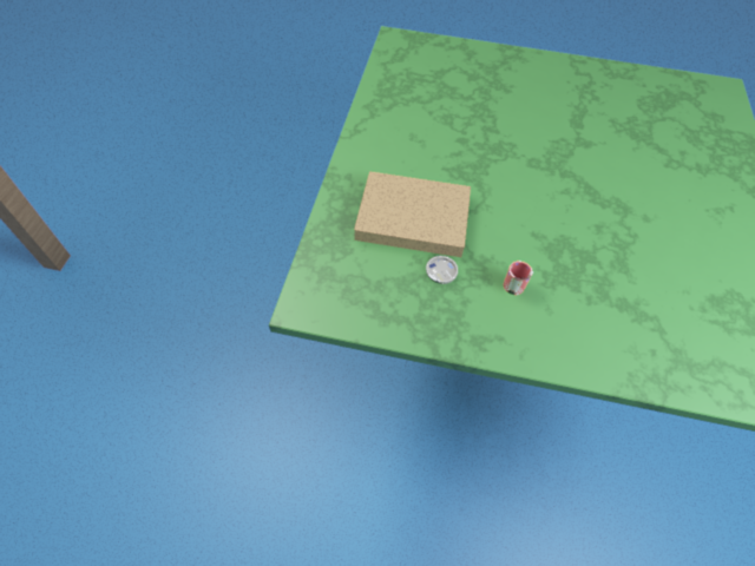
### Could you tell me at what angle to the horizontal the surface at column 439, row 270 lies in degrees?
1

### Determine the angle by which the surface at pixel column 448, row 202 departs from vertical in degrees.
90

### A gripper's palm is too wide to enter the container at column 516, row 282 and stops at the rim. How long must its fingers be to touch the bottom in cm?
5

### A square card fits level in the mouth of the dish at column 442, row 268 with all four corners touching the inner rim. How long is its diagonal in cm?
6

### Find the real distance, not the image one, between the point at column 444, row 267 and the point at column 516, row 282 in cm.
15

